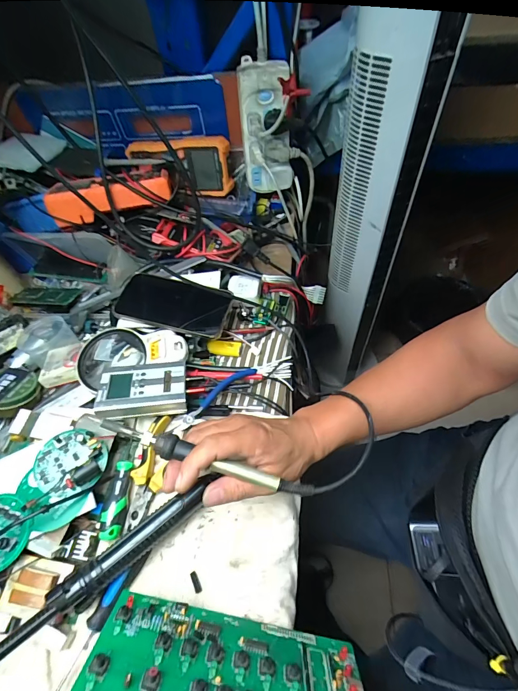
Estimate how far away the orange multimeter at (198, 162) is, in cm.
59.6
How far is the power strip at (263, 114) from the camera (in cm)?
55.2
